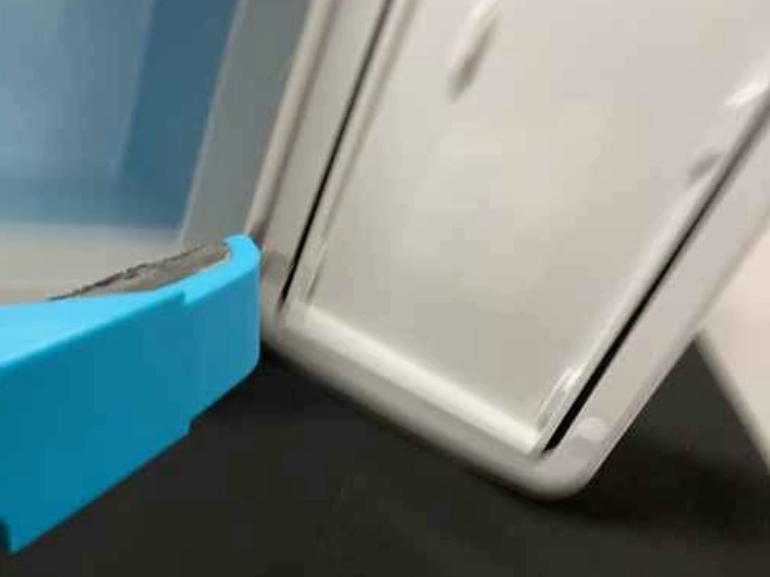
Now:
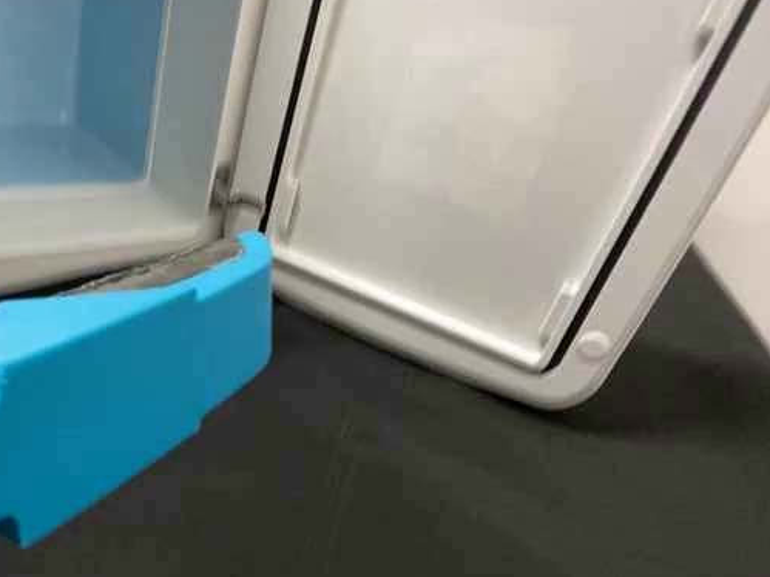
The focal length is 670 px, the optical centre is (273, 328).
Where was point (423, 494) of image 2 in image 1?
[409, 560]
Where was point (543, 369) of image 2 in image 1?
[540, 451]
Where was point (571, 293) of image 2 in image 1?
[573, 379]
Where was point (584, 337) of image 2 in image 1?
[582, 422]
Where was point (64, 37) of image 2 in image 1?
[124, 95]
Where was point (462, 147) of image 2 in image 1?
[477, 236]
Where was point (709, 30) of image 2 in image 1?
[712, 156]
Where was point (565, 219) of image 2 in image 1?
[569, 313]
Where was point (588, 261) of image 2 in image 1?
[588, 355]
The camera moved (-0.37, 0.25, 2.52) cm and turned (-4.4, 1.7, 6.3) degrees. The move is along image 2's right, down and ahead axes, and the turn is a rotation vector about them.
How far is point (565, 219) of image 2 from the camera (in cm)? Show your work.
In image 1: (569, 313)
Lens distortion: small
Without the rotation = (569, 313) rotated by (4.4, -1.7, -6.3) degrees = (541, 231)
Disparity in x = 541 - 565 = -24 px
Pixels from centre = 541 - 273 = 268 px
Depth = (focal length × move right - pixels from centre × move ahead) / disparity = (670 × (-0.37) - 268 × 2.52) / (-24) = (-247.9 - 675.36) / (-24) = -923.26 / (-24) = 38.5 cm
